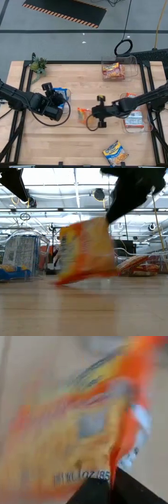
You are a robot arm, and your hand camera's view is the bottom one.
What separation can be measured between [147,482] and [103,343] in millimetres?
151

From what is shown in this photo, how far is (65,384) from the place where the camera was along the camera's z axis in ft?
0.798

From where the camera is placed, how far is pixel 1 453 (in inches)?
8.18

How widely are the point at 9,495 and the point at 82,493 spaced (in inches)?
5.58

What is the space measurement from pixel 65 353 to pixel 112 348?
52 millimetres

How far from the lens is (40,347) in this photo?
25.3 cm

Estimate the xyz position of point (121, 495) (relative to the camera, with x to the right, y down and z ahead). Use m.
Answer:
(0.012, 0.024, 0.077)

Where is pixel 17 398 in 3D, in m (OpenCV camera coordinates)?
(-0.061, -0.020, 0.229)

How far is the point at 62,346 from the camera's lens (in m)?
0.259

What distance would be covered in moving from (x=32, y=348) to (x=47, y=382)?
40 millimetres

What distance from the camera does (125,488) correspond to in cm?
8.1

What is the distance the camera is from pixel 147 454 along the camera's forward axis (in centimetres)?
23.6

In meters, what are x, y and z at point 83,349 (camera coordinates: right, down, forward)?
(-0.001, -0.074, 0.263)

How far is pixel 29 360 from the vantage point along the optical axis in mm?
246

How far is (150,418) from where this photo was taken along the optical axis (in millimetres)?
250

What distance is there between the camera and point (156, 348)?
28.3 centimetres

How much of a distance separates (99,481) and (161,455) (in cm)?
16.8
